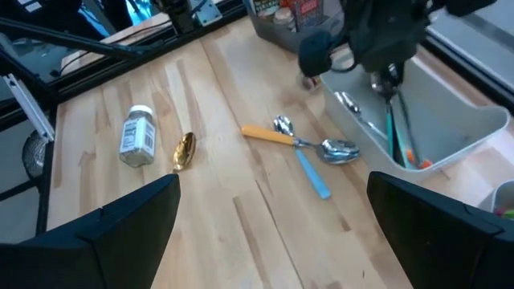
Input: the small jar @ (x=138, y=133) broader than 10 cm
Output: no
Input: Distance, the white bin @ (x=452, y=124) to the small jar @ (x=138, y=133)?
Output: approx. 48.4 cm
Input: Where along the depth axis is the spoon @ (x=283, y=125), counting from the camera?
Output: approx. 42.2 cm
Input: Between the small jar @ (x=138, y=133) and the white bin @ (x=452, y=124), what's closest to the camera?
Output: the white bin
